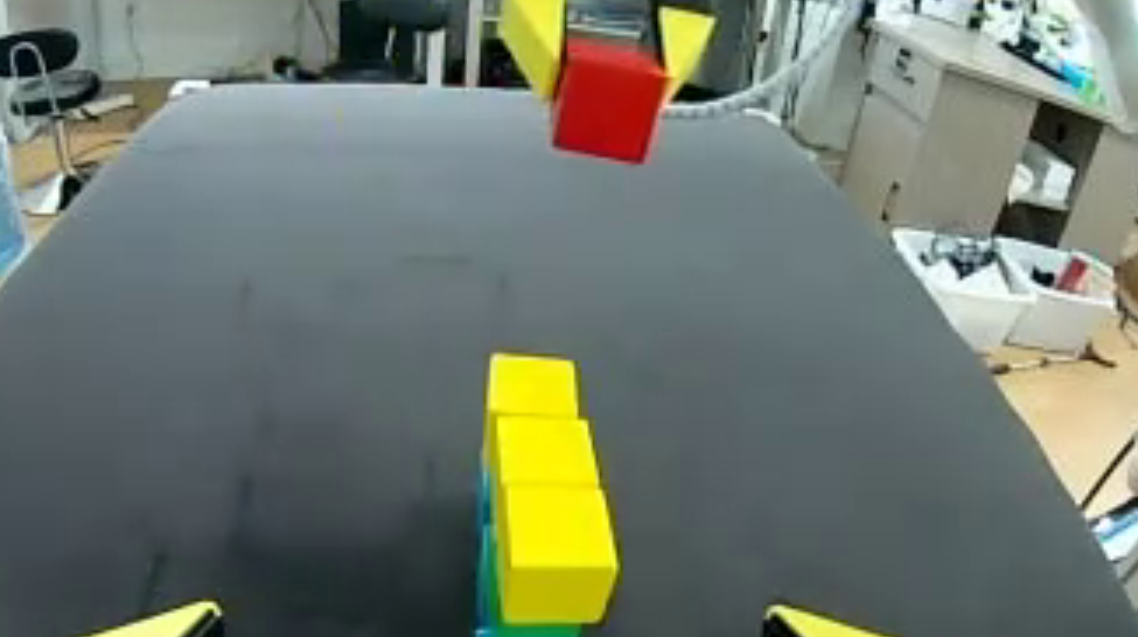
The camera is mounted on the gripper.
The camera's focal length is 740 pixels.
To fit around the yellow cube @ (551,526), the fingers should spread 33 millimetres.
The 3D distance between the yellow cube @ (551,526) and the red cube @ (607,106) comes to 126 millimetres.
